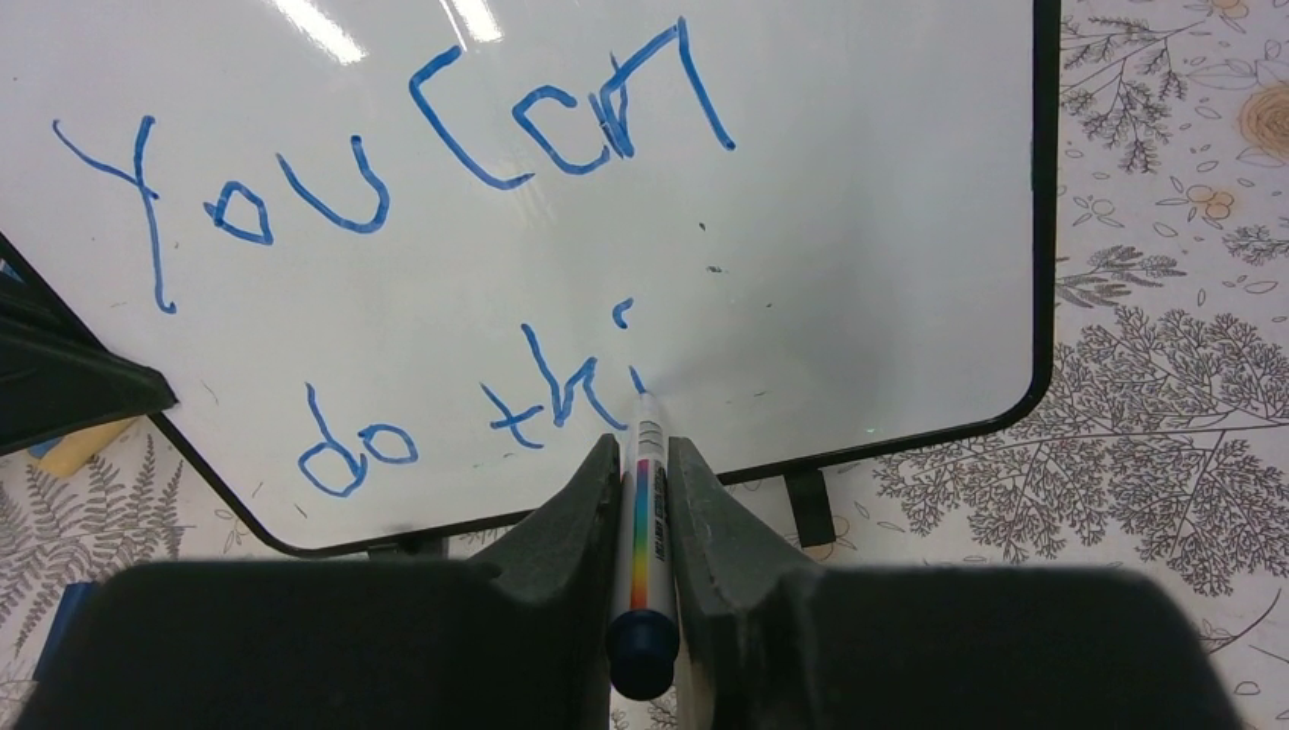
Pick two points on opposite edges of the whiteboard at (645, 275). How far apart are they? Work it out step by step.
Physical span ~ 30.8 cm
Edge pixels: (38, 275), (1034, 275)
Apparent span = 1034 - 38 = 996 px
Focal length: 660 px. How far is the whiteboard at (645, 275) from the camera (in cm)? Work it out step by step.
Depth = focal length * physical span / apparent span = 660 * 30.8 / 996 = 20.4 cm
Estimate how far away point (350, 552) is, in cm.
26.9
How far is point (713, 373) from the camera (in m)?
0.217
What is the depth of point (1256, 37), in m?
0.290
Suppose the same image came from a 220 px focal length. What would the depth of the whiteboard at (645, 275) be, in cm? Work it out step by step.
Depth = focal length * physical span / apparent span = 220 * 30.8 / 996 = 6.8 cm
